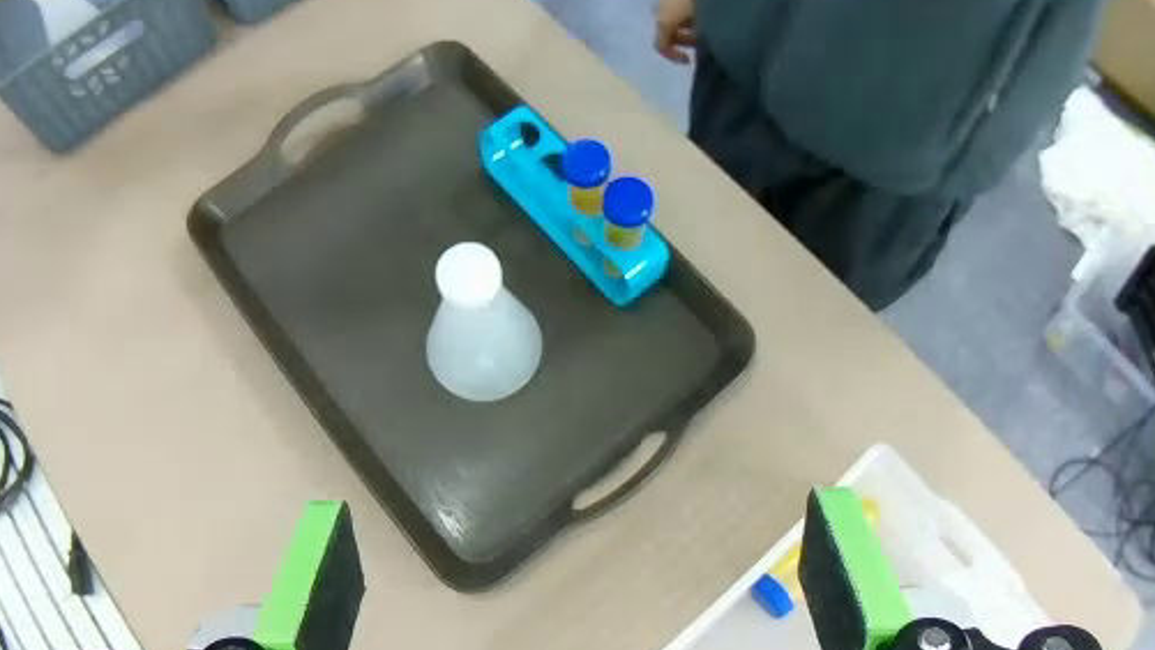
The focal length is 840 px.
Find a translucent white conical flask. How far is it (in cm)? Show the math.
Pixel: (482, 346)
Edges: (434, 322), (536, 322)
Size in the image = 536 − 434 = 102 px
Real size ≈ 7.1 cm
Depth = focal length × real size / size in the image = 840 × 7.1 / 102 = 58.5 cm
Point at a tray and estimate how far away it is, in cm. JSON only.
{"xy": [323, 238], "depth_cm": 65.9}
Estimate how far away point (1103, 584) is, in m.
0.54
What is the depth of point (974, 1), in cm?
50.7
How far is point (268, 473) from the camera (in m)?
0.58
